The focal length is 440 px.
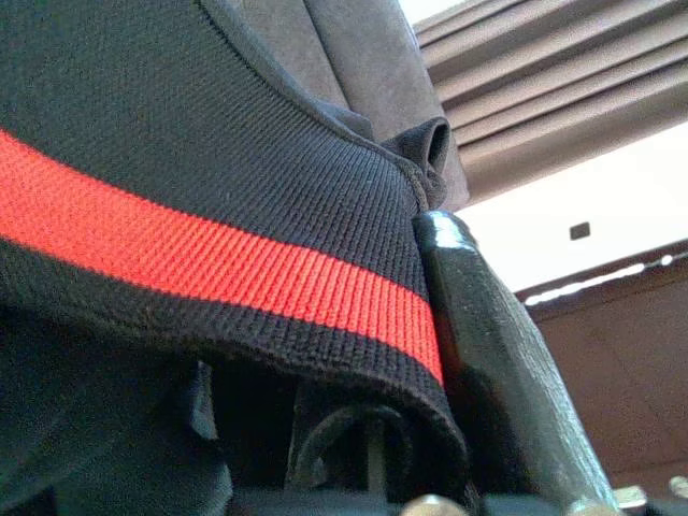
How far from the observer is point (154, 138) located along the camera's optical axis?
0.07m

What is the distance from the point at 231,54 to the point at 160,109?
0.02 meters

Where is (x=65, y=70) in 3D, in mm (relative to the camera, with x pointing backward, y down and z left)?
(-61, -26, 40)

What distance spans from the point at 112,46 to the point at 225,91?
0.062 ft

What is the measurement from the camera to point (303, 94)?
0.10 meters

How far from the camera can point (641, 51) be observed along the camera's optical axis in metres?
1.11

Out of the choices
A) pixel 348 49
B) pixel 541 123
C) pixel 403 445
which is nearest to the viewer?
pixel 403 445

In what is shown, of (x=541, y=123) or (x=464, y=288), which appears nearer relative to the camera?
(x=464, y=288)

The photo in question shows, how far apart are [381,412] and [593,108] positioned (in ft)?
4.48

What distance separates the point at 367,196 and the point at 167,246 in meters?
0.04

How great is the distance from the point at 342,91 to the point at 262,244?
0.94m

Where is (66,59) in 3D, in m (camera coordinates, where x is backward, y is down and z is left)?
(-0.062, -0.028, 0.040)

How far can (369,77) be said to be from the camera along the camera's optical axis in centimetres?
93.3

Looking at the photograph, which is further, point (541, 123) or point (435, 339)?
point (541, 123)

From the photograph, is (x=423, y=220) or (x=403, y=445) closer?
(x=403, y=445)

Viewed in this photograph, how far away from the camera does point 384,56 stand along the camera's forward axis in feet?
3.04

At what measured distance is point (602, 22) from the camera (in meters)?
1.08

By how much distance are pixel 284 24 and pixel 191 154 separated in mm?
897

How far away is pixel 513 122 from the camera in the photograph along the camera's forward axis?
3.891ft

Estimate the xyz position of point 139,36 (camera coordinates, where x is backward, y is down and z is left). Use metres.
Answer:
(-0.071, -0.036, 0.034)

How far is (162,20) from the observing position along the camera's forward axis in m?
0.07

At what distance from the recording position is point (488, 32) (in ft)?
3.58

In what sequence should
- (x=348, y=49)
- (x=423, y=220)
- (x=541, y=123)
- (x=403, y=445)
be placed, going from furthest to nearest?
(x=541, y=123) → (x=348, y=49) → (x=423, y=220) → (x=403, y=445)
